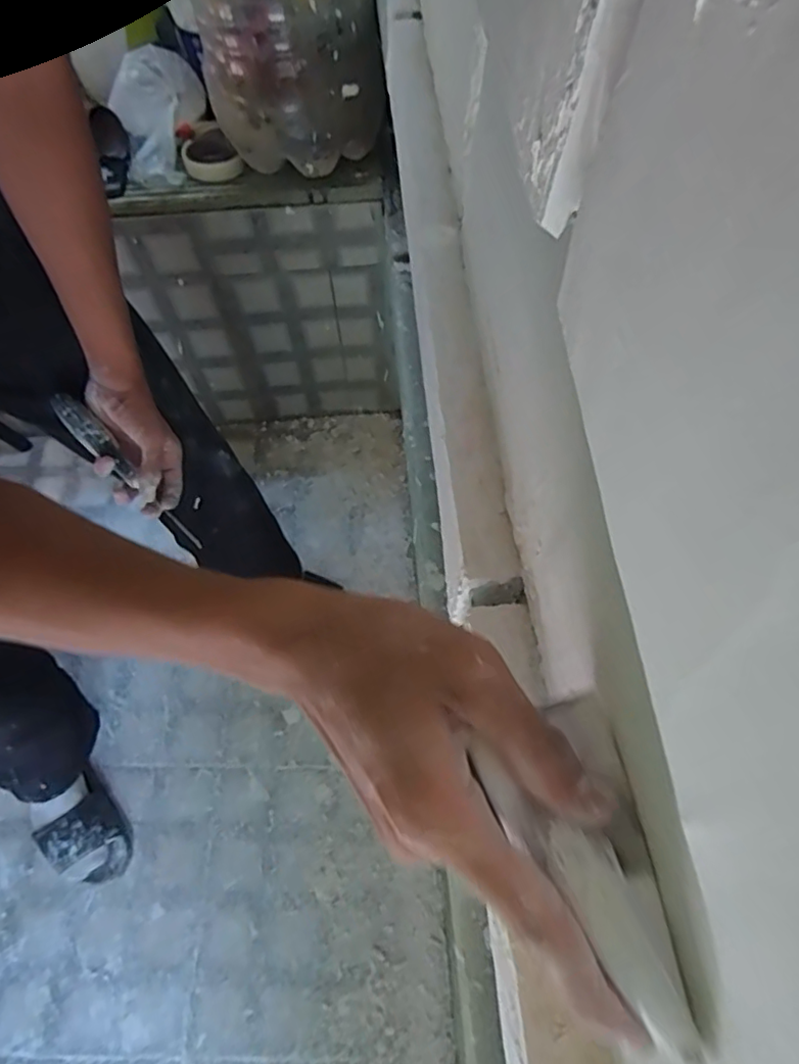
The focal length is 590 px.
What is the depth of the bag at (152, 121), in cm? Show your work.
Edges: (154, 44), (154, 189)
Real span ≈ 21.2 cm
Span in pixels = 189 - 44 = 145 px
Distance = focal length * real span / span in pixels = 590 * 21.2 / 145 = 86.3 cm
